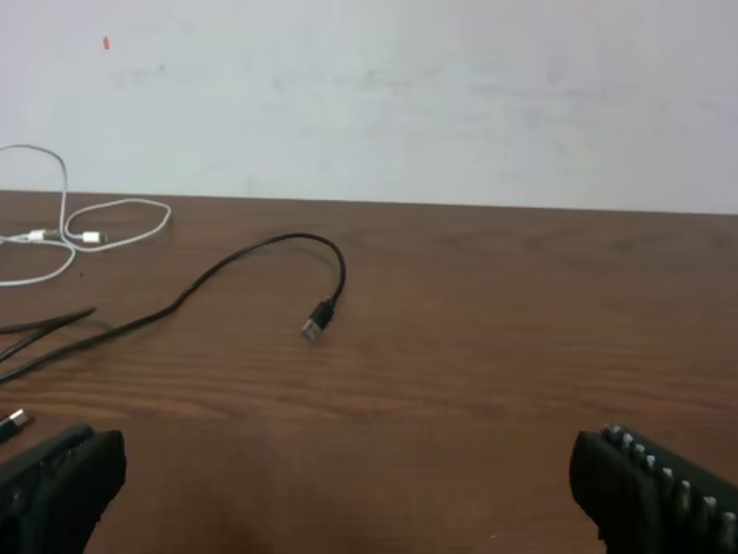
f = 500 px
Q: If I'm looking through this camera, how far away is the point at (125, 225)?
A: The point at (125, 225) is at a depth of 51.7 centimeters.
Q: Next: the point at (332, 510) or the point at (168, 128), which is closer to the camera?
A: Checking the point at (332, 510) against the point at (168, 128), the one with less depth is the point at (332, 510).
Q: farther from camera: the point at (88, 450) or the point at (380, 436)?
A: Of the point at (88, 450) and the point at (380, 436), the camera is farther from the point at (380, 436).
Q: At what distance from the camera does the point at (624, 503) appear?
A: The camera sees the point at (624, 503) at a depth of 8.7 centimeters.
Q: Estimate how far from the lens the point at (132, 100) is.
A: The distance between the camera and the point at (132, 100) comes out to 53.7 centimeters.
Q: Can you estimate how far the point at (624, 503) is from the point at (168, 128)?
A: The segment joining the point at (168, 128) and the point at (624, 503) has a length of 57.8 centimeters.
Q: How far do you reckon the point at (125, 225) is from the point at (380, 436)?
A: Taking depth into account, the point at (125, 225) and the point at (380, 436) are 36.9 centimeters apart.
